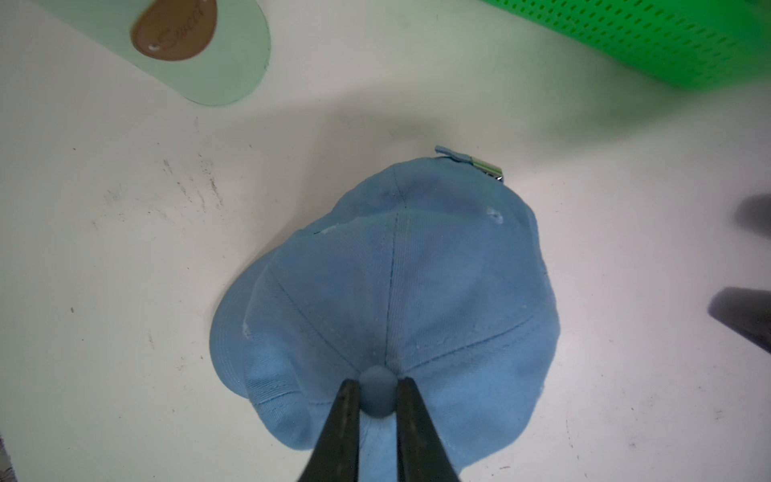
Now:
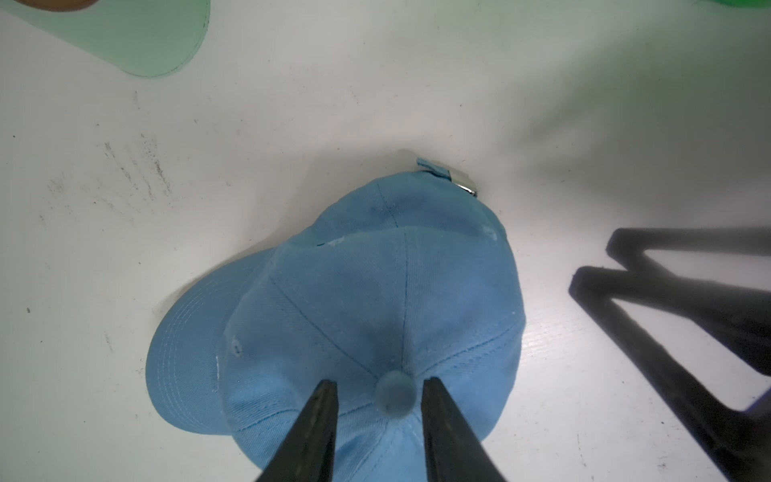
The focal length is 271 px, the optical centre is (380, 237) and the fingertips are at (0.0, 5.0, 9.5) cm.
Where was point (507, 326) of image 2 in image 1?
[517, 322]
